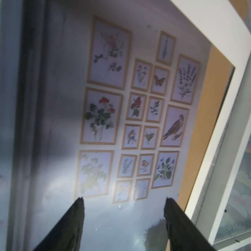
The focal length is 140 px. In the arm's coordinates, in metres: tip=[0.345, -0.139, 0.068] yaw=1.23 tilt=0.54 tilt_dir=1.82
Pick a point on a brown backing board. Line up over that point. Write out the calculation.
Brown backing board: pixel (204, 113)
Going straight down, the gripper lands at: (101, 172)
Offset right in the picture ~ 0.146 m
Offset up in the picture ~ 0.051 m
Picture right, in the arm's axes = (cos(yaw), sin(yaw)) = (cos(1.23), sin(1.23)) = (0.334, 0.942)
Picture up, in the arm's axes = (-sin(yaw), cos(yaw)) = (-0.942, 0.334)
Move = offset right * picture right + offset up * picture up = 0.146 * (0.334, 0.942) + 0.051 * (-0.942, 0.334) = (0.001, 0.155) m
Target = tip + move = (0.345, -0.139) + (0.001, 0.155) = (0.346, 0.016) m
Length of the move = sqrt(0.001**2 + 0.155**2) = 0.155 m
Lined up before moving (within 0.02 m)? 0.155 >= 0.02, so no
